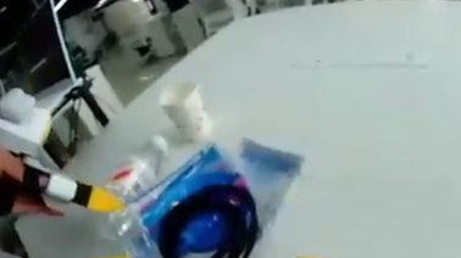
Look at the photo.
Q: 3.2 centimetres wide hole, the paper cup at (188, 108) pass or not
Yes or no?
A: No.
